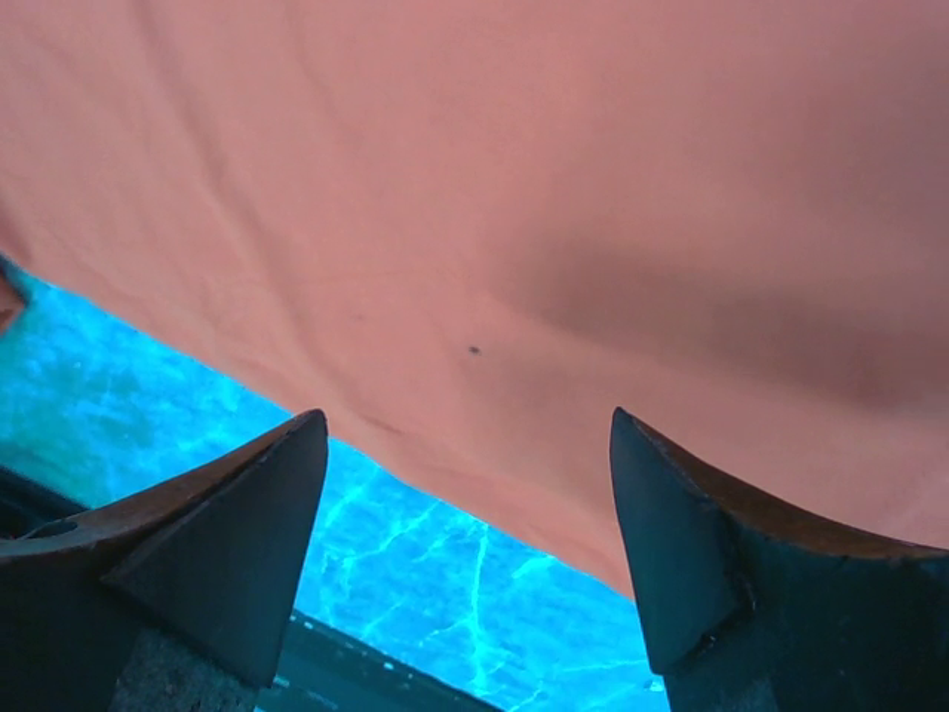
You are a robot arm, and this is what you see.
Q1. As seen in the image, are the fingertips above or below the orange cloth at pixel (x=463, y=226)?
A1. below

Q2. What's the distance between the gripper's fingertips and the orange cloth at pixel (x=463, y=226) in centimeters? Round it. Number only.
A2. 7

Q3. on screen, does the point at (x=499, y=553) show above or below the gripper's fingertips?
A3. below

